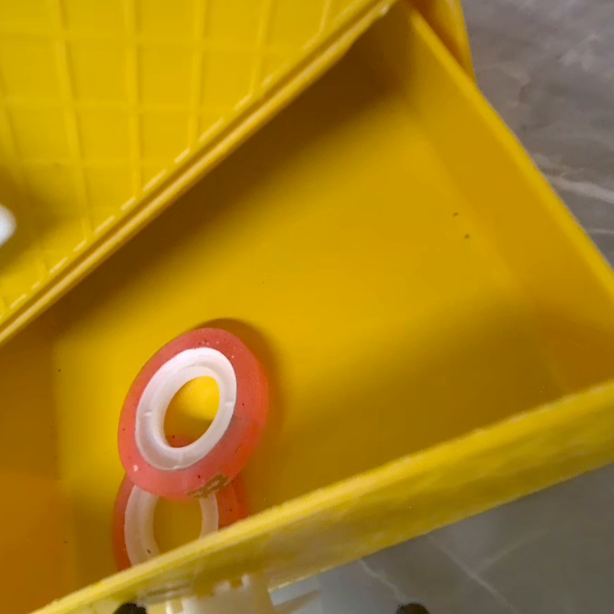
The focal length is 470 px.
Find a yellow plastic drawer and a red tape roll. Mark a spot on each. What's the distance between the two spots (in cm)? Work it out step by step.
Yellow plastic drawer: pixel (465, 356), depth ≈ 12.5 cm
Red tape roll: pixel (182, 472), depth ≈ 14.7 cm
Difference across the image ≈ 8.6 cm
Depth difference = 14.7 - 12.5 = 2.2 cm
Distance = √(difference across the image² + depth difference²) = √(8.6² + 2.2²) = 8.9 cm
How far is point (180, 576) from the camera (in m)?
0.087
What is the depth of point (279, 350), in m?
0.156
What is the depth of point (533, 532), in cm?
10.9
